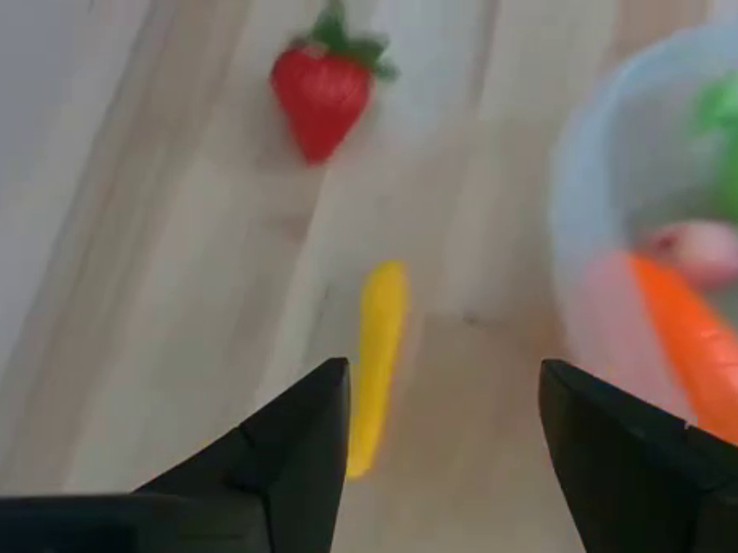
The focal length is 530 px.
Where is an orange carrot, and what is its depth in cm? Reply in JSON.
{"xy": [714, 363], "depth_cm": 13.6}
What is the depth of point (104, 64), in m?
0.182
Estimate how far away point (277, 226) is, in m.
0.175
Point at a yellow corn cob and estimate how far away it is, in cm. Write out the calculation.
Location: (374, 368)
Edge pixels: (365, 474), (388, 260)
Size in the image = sqrt((388 - 365)^2 + (474 - 260)^2) = 215 px
Real size ≈ 6.5 cm
Distance from the camera = focal length * real size / size in the image = 530 * 6.5 / 215 = 16.0 cm
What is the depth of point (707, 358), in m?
0.136
